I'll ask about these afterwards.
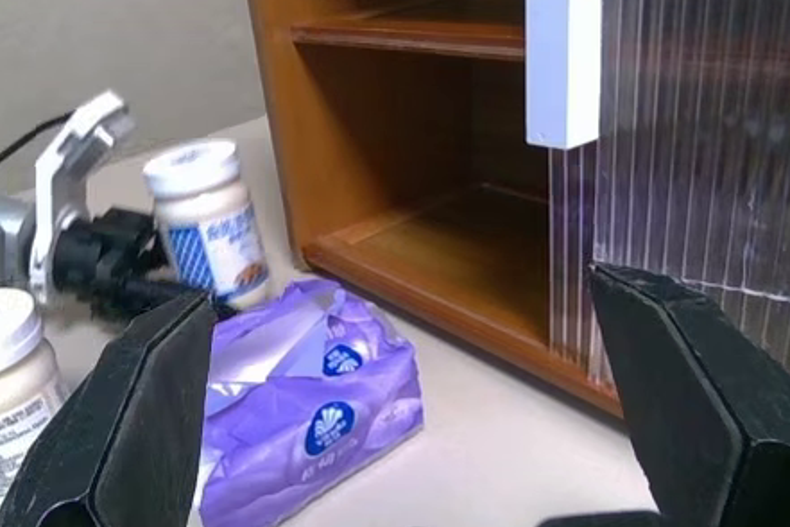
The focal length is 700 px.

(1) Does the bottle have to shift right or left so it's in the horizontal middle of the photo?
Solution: right
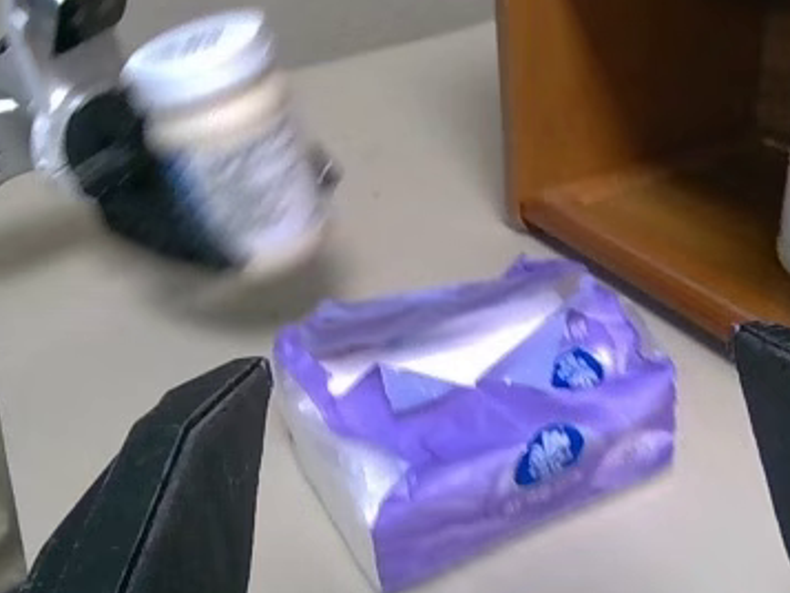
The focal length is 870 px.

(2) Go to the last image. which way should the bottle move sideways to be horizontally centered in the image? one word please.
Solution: right
